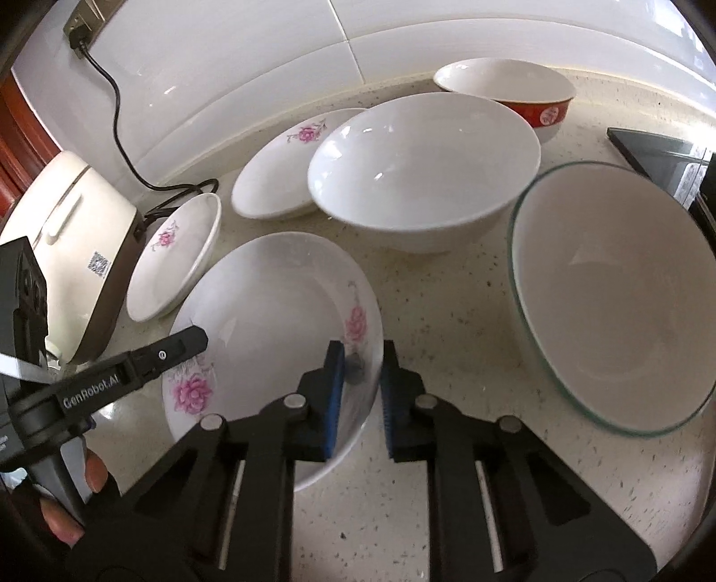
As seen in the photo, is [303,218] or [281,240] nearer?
[281,240]

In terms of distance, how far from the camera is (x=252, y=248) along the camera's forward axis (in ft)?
0.54

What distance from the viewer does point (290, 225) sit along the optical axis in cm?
22.5

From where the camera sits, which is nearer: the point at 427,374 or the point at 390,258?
the point at 427,374

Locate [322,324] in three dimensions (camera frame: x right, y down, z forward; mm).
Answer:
(-19, 22, 146)

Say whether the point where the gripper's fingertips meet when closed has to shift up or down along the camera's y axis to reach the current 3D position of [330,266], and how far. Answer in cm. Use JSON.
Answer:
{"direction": "up", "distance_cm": 4.5}

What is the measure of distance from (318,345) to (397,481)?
80 millimetres

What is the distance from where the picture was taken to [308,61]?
0.22m

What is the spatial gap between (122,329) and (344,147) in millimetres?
359

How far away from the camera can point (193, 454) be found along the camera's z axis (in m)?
0.05

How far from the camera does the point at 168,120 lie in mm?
272

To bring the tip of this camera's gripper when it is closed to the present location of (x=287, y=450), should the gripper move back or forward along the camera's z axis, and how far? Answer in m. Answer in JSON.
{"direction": "back", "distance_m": 0.069}

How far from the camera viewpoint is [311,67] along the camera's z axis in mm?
230

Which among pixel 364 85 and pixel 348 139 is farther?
pixel 364 85

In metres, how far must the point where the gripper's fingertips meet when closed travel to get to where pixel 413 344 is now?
0.03

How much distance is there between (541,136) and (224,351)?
0.825 feet

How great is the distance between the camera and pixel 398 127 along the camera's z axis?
6.46 inches

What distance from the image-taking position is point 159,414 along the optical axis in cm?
17.6

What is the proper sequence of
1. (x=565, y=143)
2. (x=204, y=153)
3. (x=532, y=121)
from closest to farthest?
(x=532, y=121), (x=565, y=143), (x=204, y=153)

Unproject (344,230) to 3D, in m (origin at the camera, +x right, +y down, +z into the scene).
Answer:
(-0.010, -0.038, 0.200)

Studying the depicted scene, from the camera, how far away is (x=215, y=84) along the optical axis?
23.9 centimetres

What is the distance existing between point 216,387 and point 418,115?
0.22 m

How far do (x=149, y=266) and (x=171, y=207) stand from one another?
0.14 metres

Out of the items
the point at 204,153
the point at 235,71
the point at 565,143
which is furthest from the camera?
the point at 204,153

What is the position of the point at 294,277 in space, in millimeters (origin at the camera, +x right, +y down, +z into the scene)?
(-38, -4, 163)

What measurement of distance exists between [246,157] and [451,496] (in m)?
0.40

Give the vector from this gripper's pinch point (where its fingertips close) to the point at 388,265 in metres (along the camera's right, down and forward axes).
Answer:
(0.018, -0.048, 0.042)
